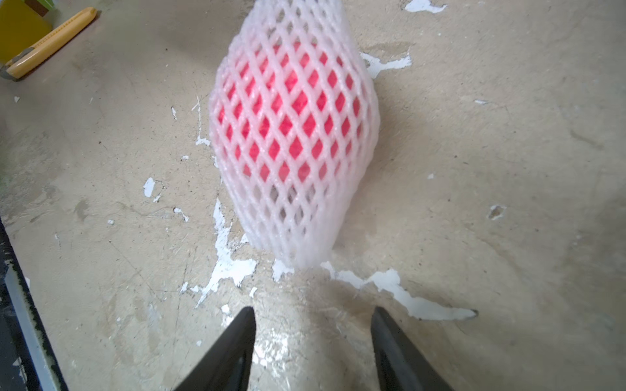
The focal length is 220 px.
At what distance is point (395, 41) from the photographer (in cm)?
17.7

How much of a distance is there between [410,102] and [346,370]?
0.536 feet

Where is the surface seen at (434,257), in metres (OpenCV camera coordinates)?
(0.069, 0.033, 0.124)

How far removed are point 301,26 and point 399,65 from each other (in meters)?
0.108

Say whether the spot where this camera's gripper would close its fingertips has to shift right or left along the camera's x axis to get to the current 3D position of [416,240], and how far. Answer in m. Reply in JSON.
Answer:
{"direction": "right", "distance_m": 0.061}

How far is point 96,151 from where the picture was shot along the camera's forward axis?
224mm

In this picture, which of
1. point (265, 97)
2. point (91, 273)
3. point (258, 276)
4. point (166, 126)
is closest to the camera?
point (265, 97)

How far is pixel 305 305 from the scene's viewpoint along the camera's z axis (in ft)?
0.433

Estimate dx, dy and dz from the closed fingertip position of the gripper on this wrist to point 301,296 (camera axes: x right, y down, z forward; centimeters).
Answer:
(-0.7, 0.7, 3.9)

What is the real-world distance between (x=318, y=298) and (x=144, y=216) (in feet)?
0.516

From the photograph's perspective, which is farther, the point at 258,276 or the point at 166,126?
the point at 166,126

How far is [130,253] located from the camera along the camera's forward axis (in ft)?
0.573

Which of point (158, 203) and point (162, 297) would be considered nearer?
point (162, 297)

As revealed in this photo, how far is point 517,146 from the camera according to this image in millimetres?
132

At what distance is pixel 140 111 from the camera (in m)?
0.228

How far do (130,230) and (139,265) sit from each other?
32mm

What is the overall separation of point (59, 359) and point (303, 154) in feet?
0.763

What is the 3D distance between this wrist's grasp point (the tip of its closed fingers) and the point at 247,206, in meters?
0.054

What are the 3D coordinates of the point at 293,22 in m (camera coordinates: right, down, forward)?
(-0.008, -0.068, 0.093)

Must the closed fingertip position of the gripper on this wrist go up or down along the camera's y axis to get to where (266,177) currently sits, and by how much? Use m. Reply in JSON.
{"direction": "up", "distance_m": 0.058}

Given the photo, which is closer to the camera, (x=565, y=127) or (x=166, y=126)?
(x=565, y=127)

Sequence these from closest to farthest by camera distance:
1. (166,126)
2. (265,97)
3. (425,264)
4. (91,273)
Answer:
(265,97), (425,264), (91,273), (166,126)

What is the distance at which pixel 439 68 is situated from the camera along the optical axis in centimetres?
16.0

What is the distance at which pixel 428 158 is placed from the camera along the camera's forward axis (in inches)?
5.58

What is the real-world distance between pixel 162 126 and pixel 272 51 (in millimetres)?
176

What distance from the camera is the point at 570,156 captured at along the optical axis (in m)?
0.123

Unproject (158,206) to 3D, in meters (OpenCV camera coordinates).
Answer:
(-0.127, 0.009, 0.183)
